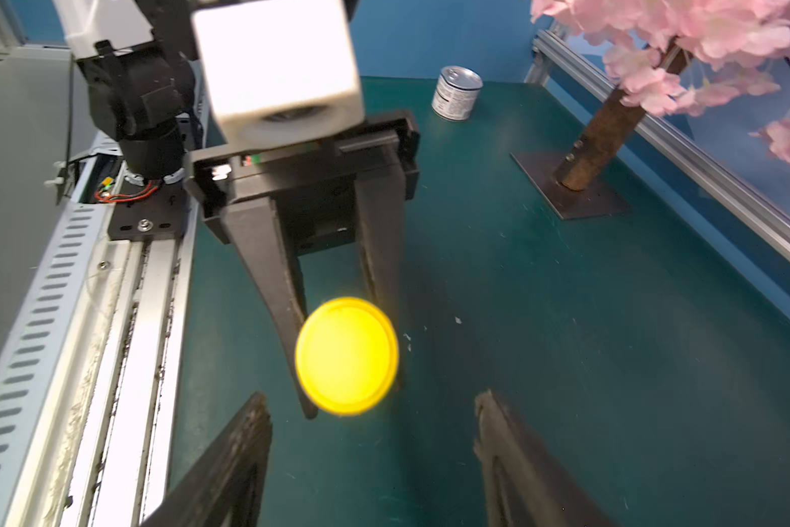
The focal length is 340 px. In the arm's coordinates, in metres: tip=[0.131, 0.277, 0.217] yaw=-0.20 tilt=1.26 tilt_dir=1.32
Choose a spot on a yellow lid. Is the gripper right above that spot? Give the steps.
Yellow lid: at (348, 338)
Going straight down, the gripper lands at: (316, 522)
Gap right in the picture ~ -0.007 m (as if seen from straight overhead; perspective puts the point's pixel right of the landing spot)
Gap up in the picture ~ 0.020 m
Picture right, in the arm's axes = (cos(yaw), sin(yaw)) = (cos(-0.20), sin(-0.20)) = (0.980, -0.199)
Picture up, in the arm's axes = (-sin(yaw), cos(yaw)) = (0.199, 0.980)
Move = gap right * picture right + gap up * picture up = -0.007 * (0.980, -0.199) + 0.020 * (0.199, 0.980) = (-0.003, 0.021) m
New position = tip + move = (0.131, 0.277) + (-0.003, 0.021) = (0.128, 0.298) m
Length of the move = sqrt((-0.003)**2 + 0.021**2) = 0.021 m
Lined up (within 0.02 m)? 0.021 >= 0.02, so no
